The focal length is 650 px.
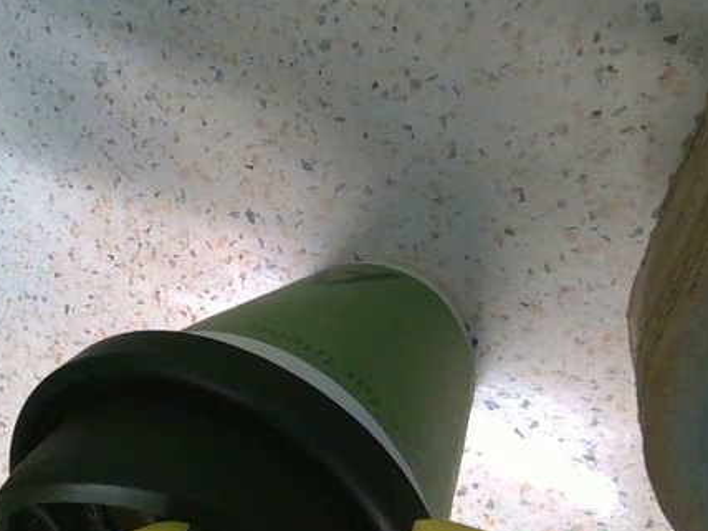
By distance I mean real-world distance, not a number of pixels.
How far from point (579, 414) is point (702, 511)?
0.342ft

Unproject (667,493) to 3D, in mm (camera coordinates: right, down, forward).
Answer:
(44, 33, 94)

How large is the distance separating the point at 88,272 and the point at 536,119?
6.67 inches

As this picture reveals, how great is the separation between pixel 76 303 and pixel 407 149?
0.147m

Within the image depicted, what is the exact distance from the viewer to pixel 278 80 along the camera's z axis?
0.199 metres

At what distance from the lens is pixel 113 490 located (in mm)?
81

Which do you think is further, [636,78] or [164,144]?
[164,144]

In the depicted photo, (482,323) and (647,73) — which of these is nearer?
(647,73)

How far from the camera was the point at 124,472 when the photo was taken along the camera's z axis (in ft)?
0.269

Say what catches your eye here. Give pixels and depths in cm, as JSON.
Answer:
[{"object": "black lid", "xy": [212, 437], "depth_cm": 8.7}]

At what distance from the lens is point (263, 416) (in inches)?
3.53

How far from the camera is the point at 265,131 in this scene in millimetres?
204

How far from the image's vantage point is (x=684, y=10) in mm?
162

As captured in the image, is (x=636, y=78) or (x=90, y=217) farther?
(x=90, y=217)

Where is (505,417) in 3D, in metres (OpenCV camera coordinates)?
(0.046, 0.047, 0.202)

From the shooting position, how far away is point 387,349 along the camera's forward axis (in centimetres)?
12.6

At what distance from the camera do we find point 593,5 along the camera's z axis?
167 millimetres

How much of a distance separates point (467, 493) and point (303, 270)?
0.092m
